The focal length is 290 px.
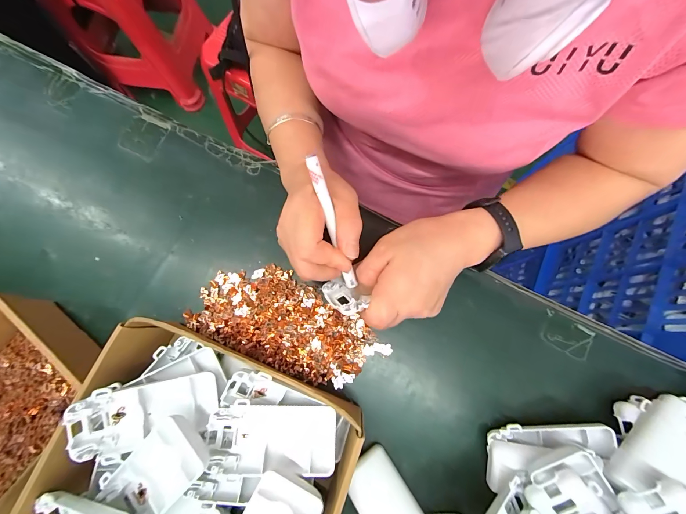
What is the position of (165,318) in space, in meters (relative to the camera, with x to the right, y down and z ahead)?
(-0.180, 0.063, 0.295)

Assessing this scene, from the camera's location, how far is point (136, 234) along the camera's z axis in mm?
316

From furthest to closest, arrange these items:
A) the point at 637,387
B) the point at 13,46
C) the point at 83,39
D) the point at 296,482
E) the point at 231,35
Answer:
1. the point at 83,39
2. the point at 231,35
3. the point at 13,46
4. the point at 637,387
5. the point at 296,482

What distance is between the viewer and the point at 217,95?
31.23 inches

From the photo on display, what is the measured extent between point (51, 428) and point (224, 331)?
175mm

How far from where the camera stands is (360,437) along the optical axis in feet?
0.675

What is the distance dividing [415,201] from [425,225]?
0.555ft

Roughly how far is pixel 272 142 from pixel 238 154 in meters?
0.047

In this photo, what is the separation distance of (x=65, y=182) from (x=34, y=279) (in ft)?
0.365

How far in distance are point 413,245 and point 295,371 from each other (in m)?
0.161

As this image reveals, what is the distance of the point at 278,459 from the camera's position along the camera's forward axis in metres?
0.216

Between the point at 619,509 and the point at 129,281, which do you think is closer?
the point at 619,509

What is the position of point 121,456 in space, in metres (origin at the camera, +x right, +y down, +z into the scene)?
(-0.157, 0.142, 0.208)

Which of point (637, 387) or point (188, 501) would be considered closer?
point (188, 501)

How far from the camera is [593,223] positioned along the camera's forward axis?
0.267m

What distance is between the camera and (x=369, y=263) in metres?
0.240

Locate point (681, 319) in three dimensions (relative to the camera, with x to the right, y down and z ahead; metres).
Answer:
(0.396, 0.074, 0.341)

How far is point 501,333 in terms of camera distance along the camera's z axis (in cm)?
27.7

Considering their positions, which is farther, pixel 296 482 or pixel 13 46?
pixel 13 46

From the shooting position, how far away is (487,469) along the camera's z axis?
249mm

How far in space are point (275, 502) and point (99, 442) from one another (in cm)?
13.2

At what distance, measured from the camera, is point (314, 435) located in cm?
22.2

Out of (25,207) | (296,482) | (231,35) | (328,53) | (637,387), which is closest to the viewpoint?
(296,482)
